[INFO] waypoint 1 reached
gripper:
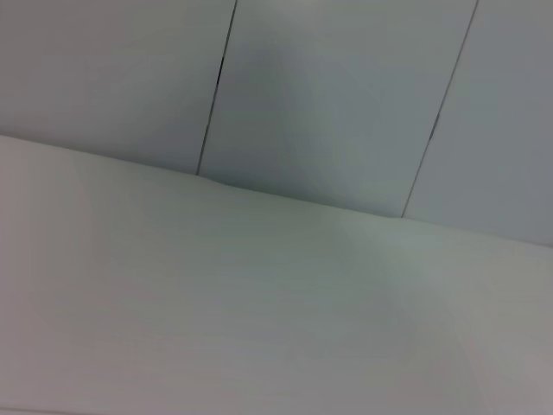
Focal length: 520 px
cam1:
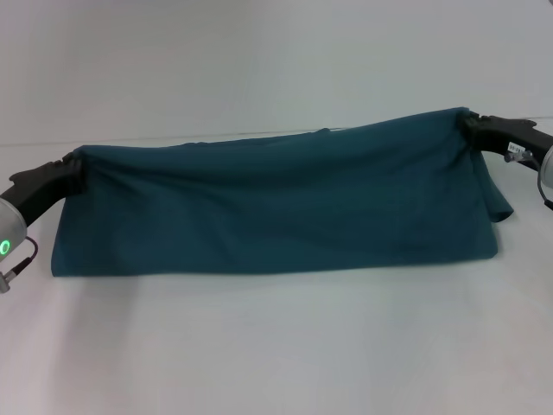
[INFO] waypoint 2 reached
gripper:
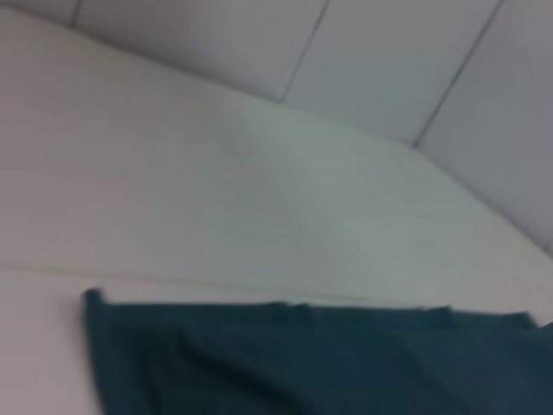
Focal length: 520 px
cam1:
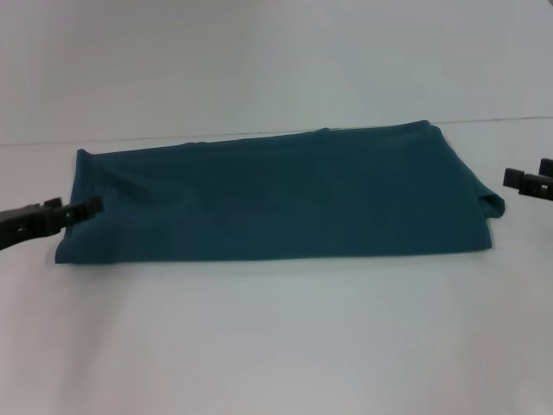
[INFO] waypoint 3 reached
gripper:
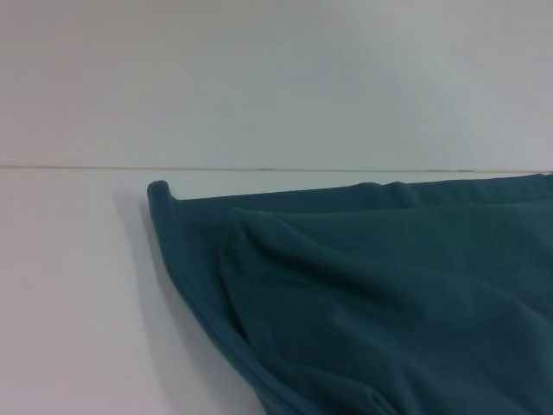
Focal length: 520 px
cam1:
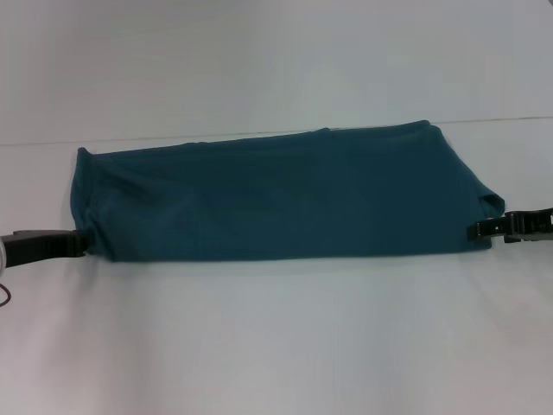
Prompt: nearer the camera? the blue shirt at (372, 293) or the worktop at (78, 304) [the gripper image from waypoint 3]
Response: the worktop

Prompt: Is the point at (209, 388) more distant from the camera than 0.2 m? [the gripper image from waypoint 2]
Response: yes

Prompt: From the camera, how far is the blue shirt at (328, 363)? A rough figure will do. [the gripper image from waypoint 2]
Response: about 0.39 m

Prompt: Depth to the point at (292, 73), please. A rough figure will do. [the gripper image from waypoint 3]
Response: about 0.50 m

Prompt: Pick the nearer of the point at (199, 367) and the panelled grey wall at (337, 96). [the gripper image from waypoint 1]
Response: the point at (199, 367)

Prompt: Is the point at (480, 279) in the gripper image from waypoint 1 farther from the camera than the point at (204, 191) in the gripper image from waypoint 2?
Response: yes

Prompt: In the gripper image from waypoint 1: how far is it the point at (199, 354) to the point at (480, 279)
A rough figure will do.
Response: about 0.52 m

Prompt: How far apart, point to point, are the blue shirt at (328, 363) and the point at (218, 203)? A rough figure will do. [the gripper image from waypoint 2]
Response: about 0.22 m

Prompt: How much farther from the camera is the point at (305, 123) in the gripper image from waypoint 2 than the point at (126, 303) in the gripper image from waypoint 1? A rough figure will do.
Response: 0.55 m

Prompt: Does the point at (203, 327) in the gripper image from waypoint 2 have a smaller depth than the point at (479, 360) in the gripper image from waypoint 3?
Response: no

